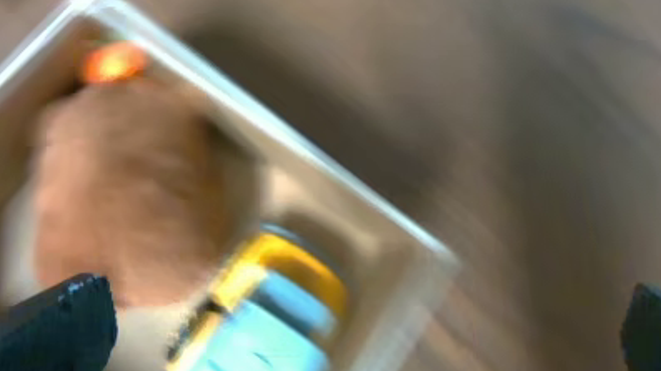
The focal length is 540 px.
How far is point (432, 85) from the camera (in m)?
0.360
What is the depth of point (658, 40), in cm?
41.2
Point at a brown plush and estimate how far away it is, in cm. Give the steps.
Location: (130, 208)
Edges: (131, 80), (131, 305)
Size in pixels = 305 - 80 = 225 px
Physical size ≈ 10.0 cm
Distance = focal length · physical size / size in pixels = 540 · 10.0 / 225 = 24.0 cm
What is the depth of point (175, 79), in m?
0.244
